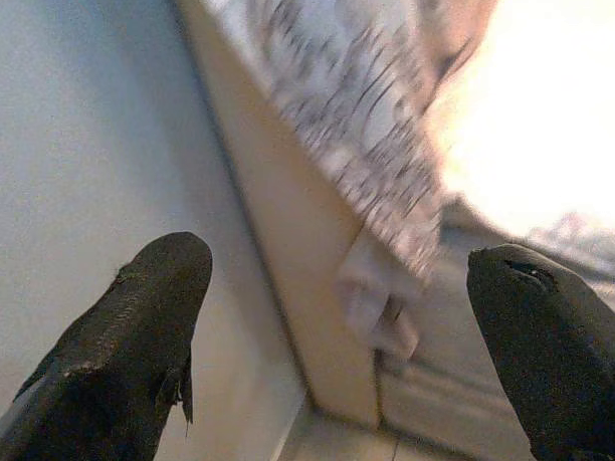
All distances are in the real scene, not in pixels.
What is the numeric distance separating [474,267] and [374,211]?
240 mm

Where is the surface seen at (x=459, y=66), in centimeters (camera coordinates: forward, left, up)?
(55.2, -20.5, 22.1)

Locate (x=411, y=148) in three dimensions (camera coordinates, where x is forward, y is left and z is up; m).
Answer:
(0.327, -0.083, 0.065)

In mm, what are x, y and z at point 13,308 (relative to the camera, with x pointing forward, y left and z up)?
(254, 182, -49)

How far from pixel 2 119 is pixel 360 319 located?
0.42 meters

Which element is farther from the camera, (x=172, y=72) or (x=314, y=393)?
(x=314, y=393)

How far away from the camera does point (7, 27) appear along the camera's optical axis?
0.22m

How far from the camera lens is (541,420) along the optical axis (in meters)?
0.07

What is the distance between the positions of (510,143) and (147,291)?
44.2 centimetres

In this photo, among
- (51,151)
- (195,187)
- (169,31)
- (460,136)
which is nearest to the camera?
(51,151)

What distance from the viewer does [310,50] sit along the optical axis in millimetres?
264

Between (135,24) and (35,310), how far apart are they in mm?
204

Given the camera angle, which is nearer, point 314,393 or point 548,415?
point 548,415

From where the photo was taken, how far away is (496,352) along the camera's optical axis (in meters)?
0.09

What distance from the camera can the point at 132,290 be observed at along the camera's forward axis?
7.2 cm

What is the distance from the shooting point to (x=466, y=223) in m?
0.42

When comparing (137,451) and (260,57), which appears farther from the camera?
(260,57)

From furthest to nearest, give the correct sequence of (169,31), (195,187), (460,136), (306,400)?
(306,400), (460,136), (195,187), (169,31)

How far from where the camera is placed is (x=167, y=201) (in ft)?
1.16

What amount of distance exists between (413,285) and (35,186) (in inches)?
12.70

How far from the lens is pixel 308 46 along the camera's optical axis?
263 millimetres

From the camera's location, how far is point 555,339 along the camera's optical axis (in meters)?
0.07

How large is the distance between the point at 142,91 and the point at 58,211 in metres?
0.10
